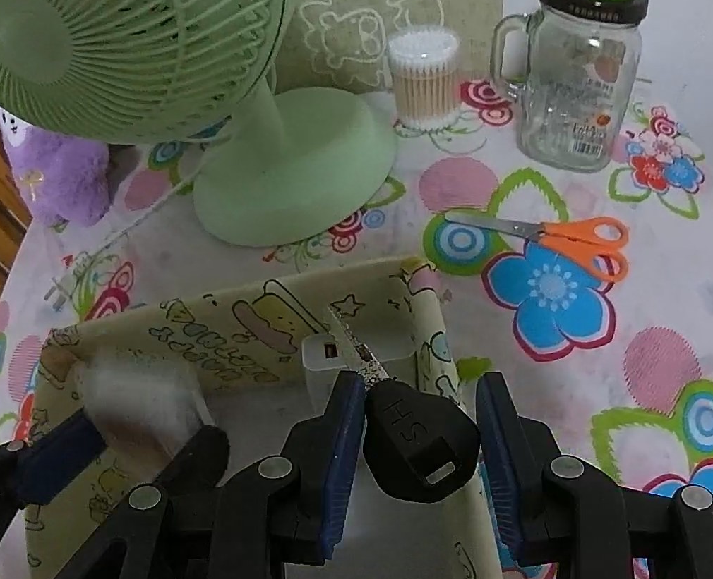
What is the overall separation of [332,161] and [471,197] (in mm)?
105

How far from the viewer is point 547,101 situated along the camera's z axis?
247 mm

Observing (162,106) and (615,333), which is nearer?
(162,106)

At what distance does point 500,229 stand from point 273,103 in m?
0.184

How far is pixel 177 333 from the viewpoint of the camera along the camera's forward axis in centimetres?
18.4

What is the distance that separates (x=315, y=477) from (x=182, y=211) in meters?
0.325

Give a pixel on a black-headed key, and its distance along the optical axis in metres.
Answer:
[423, 442], 0.107 metres

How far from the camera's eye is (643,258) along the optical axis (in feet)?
0.790

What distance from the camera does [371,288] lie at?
171 mm

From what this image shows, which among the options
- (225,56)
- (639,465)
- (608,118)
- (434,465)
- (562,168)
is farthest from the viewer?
(562,168)

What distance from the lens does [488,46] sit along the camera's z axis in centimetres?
34.3

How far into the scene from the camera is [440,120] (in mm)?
332

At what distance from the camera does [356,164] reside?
313 millimetres

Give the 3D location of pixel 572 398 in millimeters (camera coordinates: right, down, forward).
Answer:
(116, 61, 210)

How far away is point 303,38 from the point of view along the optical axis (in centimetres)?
34.6

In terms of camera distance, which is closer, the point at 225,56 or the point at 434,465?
the point at 434,465

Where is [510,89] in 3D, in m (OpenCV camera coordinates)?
(0.114, -0.153, 0.292)

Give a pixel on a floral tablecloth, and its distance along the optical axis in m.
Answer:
(670, 287), 0.226 m

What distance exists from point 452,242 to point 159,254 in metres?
0.230
